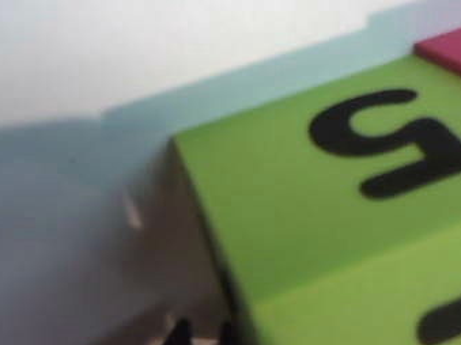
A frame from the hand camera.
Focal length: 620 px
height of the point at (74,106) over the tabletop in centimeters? 0.0 cm
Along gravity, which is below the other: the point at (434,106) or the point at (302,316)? the point at (434,106)
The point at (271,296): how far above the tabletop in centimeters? 5.1 cm
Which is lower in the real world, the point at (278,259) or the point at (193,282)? the point at (193,282)
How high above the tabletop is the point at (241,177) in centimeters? 2.5 cm
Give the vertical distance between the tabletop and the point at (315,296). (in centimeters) 5.1 cm
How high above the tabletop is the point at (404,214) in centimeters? 4.6 cm
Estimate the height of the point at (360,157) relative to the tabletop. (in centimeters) 3.1 cm
